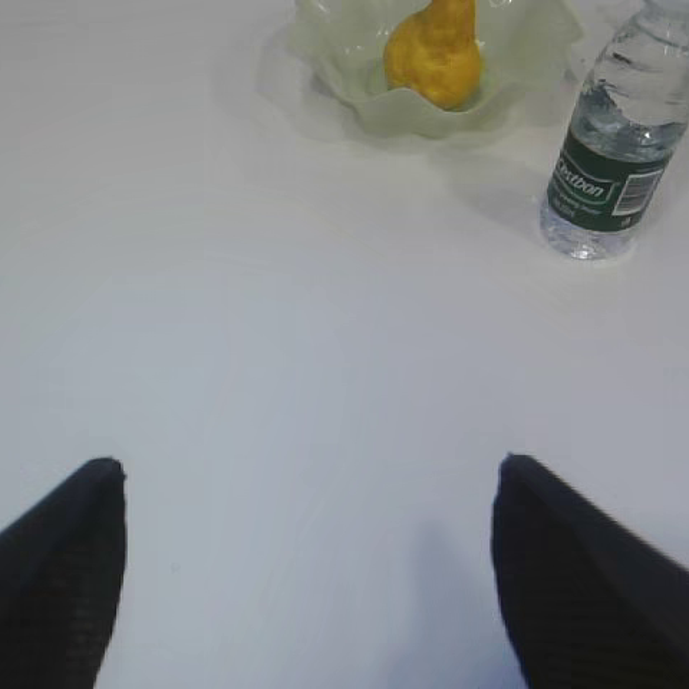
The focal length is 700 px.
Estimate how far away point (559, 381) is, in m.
0.385
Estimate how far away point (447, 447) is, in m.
0.361
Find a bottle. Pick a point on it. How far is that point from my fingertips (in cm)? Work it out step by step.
Where the fingertips would meet: at (309, 507), depth ≈ 12.0 cm
Bottle: at (642, 89), depth ≈ 35.6 cm
Forward = object depth - fingertip depth = 35.6 - 12.0 = 23.6 cm
Right of the fingertips ≈ 17.1 cm
Down from the fingertips ≈ -14.8 cm
Straight-line distance = √(forward² + right² + down²) = √(23.6² + 17.1² + (-14.8)²) = 32.7 cm
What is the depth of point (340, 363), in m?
0.394
